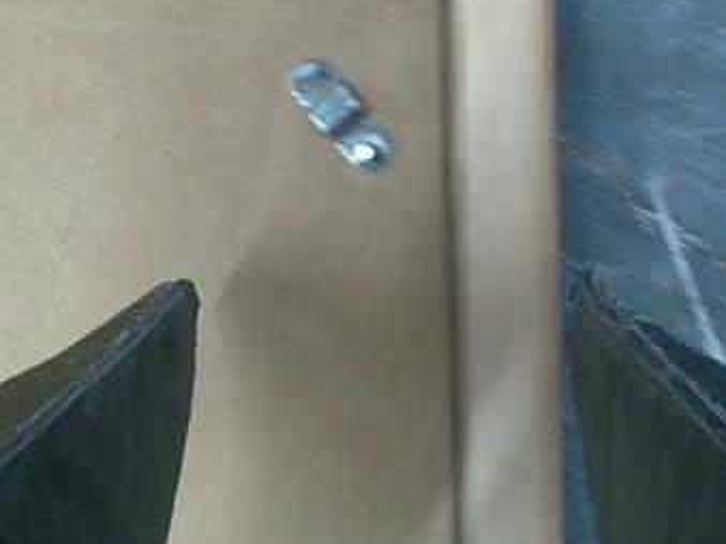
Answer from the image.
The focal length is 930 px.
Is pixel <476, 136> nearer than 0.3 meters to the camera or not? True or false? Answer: True.
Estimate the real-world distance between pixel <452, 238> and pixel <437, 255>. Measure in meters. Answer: 0.005 meters.
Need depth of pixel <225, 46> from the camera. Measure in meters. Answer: 0.164 meters.
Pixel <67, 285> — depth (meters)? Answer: 0.170 meters.
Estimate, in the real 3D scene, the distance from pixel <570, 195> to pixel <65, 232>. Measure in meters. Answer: 0.092 meters.
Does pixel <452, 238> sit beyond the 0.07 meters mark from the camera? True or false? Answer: True.
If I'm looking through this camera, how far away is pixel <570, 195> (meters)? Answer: 0.168 meters.
